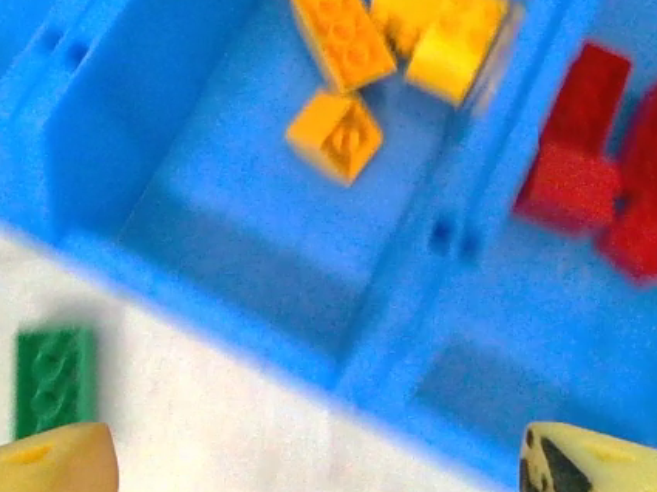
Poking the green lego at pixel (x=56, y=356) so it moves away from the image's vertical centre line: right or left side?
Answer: right
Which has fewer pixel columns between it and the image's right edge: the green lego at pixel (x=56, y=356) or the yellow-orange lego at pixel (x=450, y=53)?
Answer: the yellow-orange lego
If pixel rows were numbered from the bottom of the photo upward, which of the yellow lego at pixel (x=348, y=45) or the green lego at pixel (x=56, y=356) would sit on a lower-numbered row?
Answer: the green lego
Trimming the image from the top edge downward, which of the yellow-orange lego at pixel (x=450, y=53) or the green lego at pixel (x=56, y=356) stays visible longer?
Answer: the green lego
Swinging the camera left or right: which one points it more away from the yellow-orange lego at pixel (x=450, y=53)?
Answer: left
